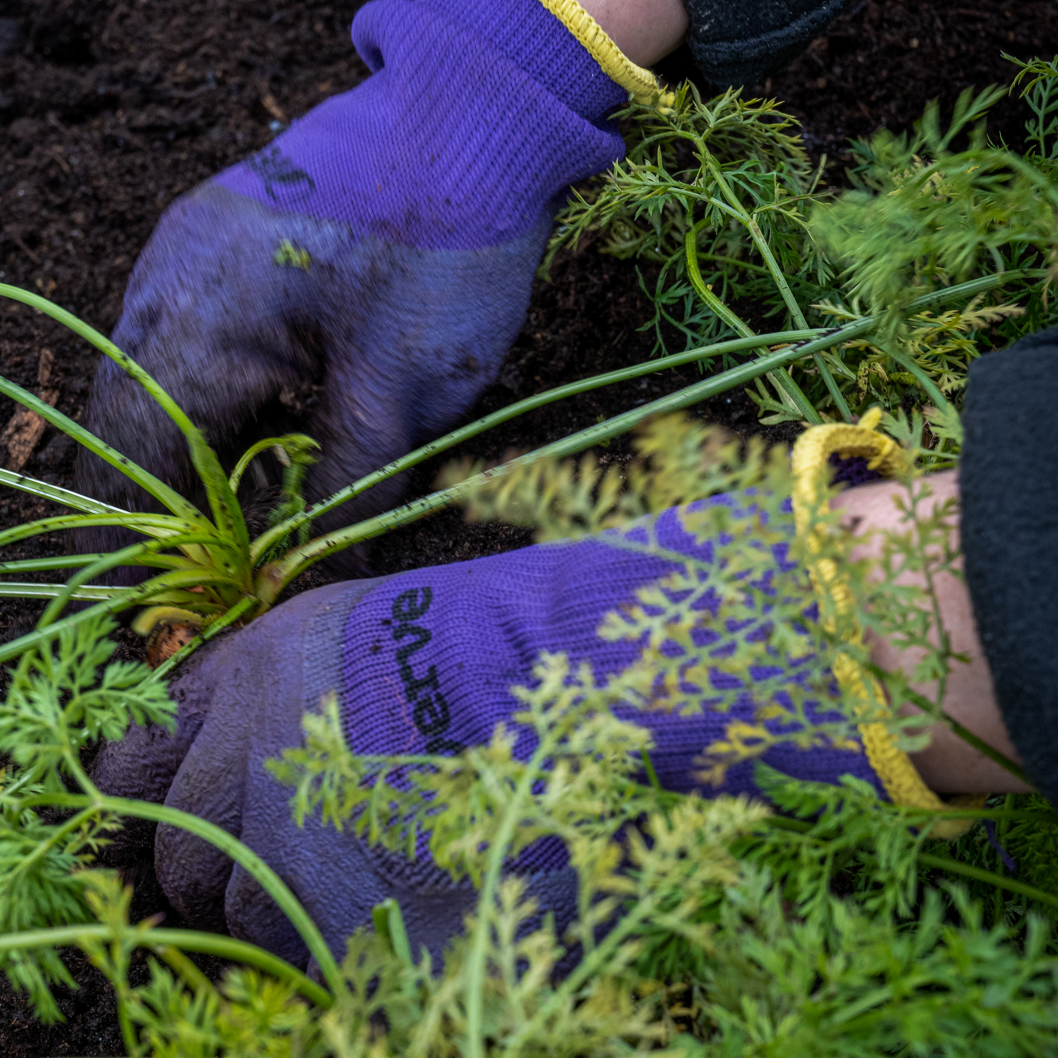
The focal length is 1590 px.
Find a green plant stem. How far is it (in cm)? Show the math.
Position in the image: (582, 437)
Opposite edges: (278, 561), (991, 276)
Apparent size = sqrt((991 - 278)**2 + (561 - 276)**2) = 768 px
True size ~ 18.7 cm
Distance from the camera = focal length * true size / apparent size = 1590 * 18.7 / 768 = 38.7 cm
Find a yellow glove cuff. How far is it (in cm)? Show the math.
Position in the image: (845, 605)
Opposite edges: (817, 428), (932, 834)
Apparent size = sqrt((932 - 817)**2 + (834 - 428)**2) = 422 px
True size ~ 8.5 cm
Distance from the camera = focal length * true size / apparent size = 1590 * 8.5 / 422 = 32.0 cm
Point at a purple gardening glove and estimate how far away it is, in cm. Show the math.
Position in the image: (407, 702)
Opposite edges: (109, 789), (791, 566)
Apparent size = sqrt((791 - 109)**2 + (789 - 566)**2) = 718 px
True size ~ 17.2 cm
Distance from the camera = focal length * true size / apparent size = 1590 * 17.2 / 718 = 38.1 cm
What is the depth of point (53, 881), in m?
0.315
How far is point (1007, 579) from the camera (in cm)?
29.3
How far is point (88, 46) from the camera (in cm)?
53.7
